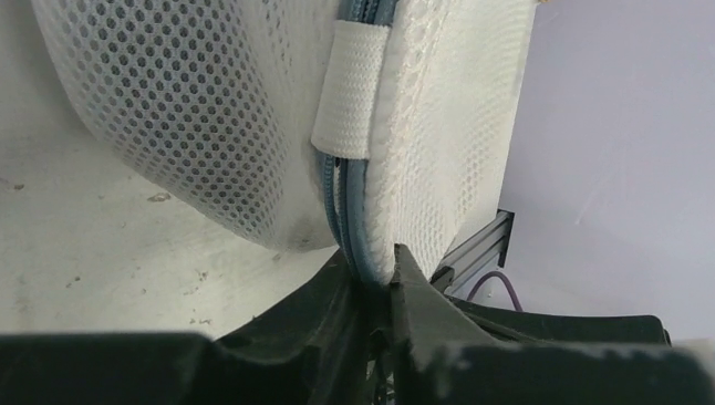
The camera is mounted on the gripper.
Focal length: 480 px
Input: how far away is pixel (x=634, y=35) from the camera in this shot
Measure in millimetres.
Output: Roughly 556 millimetres from the viewpoint.
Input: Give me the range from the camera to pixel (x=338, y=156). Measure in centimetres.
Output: Depth: 10.4 centimetres.
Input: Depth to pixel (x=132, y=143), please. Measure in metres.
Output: I'd say 0.158 metres.
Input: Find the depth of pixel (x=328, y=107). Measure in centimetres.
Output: 10.2 centimetres from the camera.
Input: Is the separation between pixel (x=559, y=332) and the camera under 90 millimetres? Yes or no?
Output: No
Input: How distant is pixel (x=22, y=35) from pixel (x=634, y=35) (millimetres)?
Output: ~614 millimetres
